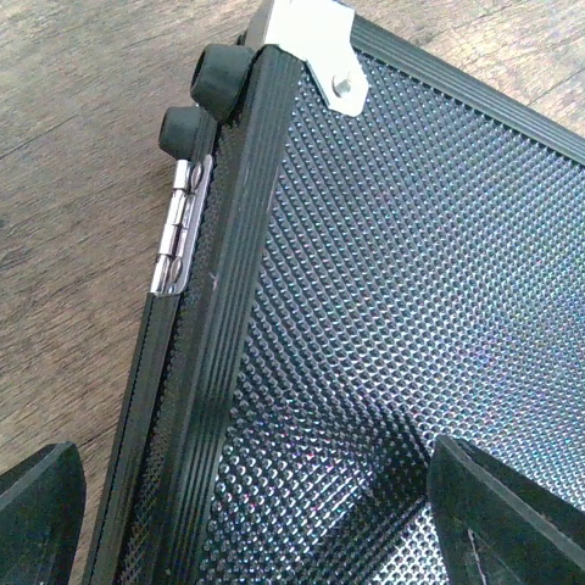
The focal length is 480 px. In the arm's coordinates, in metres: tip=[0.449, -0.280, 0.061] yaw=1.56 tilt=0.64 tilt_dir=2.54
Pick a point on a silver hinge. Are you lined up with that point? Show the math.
Silver hinge: at (193, 177)
Going straight down, the gripper lands at: (256, 470)
Gap right in the image ≈ -0.011 m
Gap up in the image ≈ 0.062 m
Image right, in the arm's axes = (cos(yaw), sin(yaw)) = (cos(1.56), sin(1.56)) = (0.011, 1.000)
Image up, in the arm's axes = (-sin(yaw), cos(yaw)) = (-1.000, 0.011)
Move = gap right × image right + gap up × image up = -0.011 × (0.011, 1.000) + 0.062 × (-1.000, 0.011) = (-0.062, -0.010) m
New position = tip + move = (0.449, -0.280) + (-0.062, -0.010) = (0.387, -0.290) m
Distance to move = √((-0.062)² + (-0.010)²) = 0.063 m
Lined up (within 0.02 m)? 0.063 ≥ 0.02, so no
